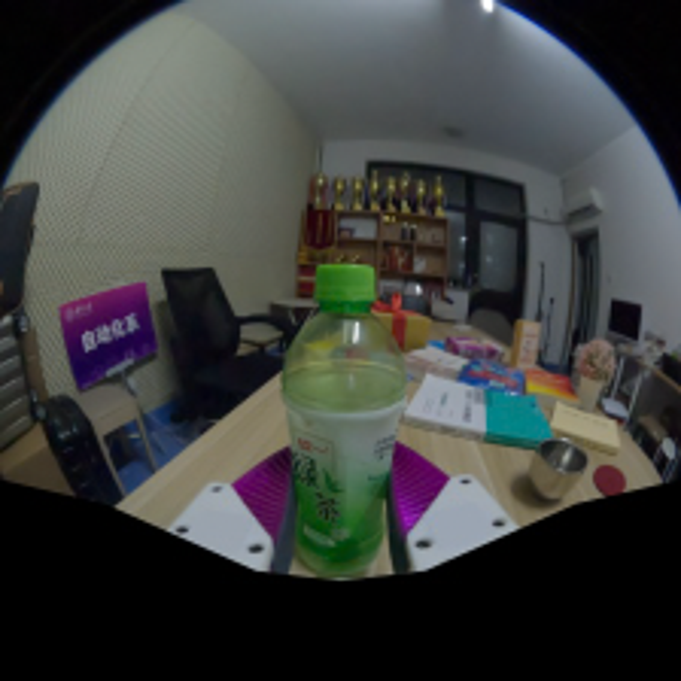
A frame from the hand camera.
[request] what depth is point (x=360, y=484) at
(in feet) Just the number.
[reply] 0.3
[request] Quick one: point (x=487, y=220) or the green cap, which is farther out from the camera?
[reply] point (x=487, y=220)
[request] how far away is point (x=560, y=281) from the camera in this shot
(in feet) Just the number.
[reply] 8.8
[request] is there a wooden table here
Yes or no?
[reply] Yes.
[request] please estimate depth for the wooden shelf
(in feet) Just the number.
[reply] 9.8
